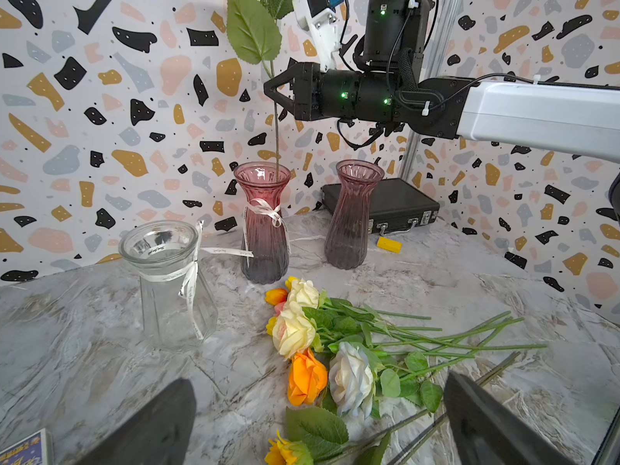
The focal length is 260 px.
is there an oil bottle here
no
How far away from the viewer does the plain ribbed vase sit? If something is missing from the image, reply "NOT_FOUND".
54.4 centimeters
Please tell me the depth of the surface at 419,43 as seen from the camera.
30.5 centimeters
